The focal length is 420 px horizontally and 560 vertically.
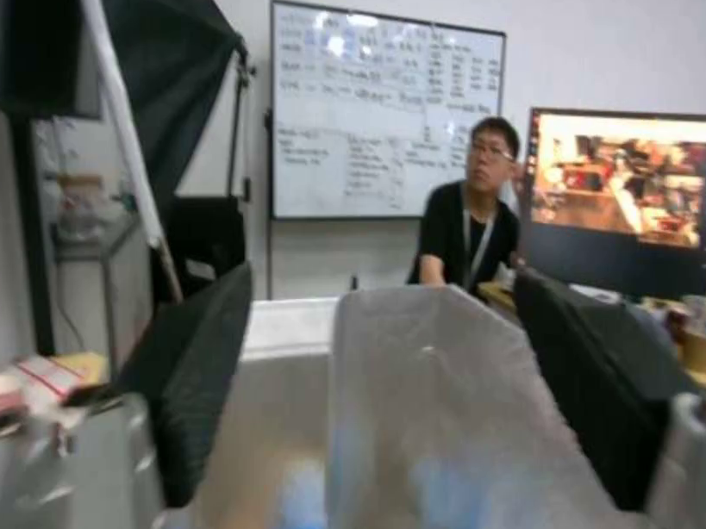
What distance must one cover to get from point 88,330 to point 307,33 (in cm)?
157.1

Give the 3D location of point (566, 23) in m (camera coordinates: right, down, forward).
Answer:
(1.415, -1.198, 2.779)

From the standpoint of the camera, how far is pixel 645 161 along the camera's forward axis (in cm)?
111.4

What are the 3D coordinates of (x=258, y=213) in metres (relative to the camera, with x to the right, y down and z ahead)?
(-0.573, -0.232, 2.516)

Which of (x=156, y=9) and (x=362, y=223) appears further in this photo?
(x=362, y=223)

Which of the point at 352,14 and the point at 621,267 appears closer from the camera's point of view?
the point at 621,267

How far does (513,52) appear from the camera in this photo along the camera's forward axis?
272.6cm

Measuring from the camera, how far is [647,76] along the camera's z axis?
2.984m

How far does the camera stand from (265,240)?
8.404 feet

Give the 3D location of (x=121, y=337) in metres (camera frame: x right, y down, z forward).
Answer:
(-0.983, 0.232, 1.746)

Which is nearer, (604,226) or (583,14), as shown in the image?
(604,226)

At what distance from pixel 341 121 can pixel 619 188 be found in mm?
1608

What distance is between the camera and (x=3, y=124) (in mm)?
986

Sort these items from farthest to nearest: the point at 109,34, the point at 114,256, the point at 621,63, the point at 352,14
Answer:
the point at 621,63
the point at 352,14
the point at 114,256
the point at 109,34

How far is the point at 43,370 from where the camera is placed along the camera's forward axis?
1.047 m

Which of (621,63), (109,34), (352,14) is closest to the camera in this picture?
(109,34)

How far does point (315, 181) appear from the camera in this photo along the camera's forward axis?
8.096 feet

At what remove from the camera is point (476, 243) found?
173.4cm

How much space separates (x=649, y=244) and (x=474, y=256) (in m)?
0.678

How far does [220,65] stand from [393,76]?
1.488 m

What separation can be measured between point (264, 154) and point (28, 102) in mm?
1669

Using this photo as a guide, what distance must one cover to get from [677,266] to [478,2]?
6.435 feet

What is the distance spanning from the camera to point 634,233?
3.690 feet
